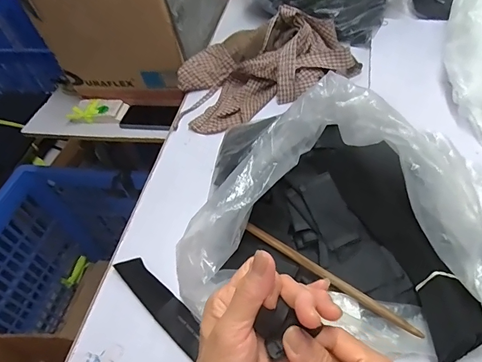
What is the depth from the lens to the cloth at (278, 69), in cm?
79.5
